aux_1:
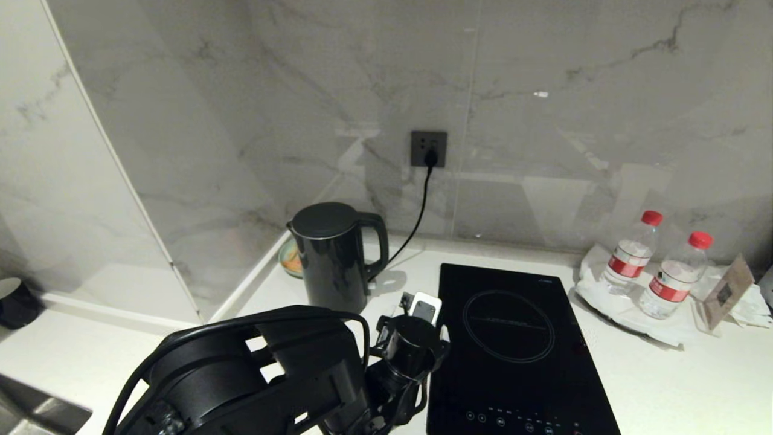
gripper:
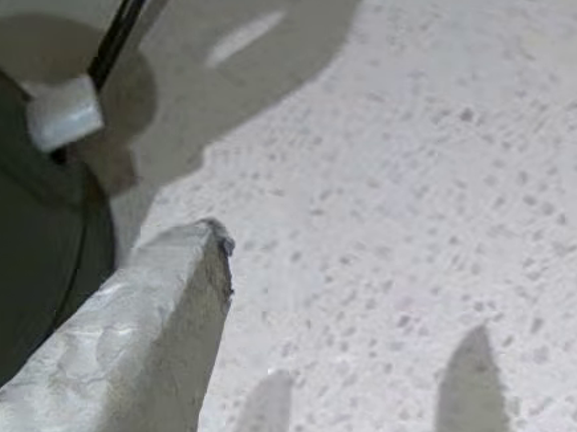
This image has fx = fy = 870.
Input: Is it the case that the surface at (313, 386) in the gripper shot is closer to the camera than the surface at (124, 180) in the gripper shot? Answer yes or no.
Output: Yes.
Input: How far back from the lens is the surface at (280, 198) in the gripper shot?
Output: 26.7 centimeters.
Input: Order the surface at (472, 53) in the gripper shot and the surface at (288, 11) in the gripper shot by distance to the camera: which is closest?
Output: The surface at (472, 53) in the gripper shot.
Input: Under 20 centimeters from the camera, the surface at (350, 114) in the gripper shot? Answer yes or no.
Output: No.
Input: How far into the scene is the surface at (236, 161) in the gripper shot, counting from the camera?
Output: 28.3 centimeters.
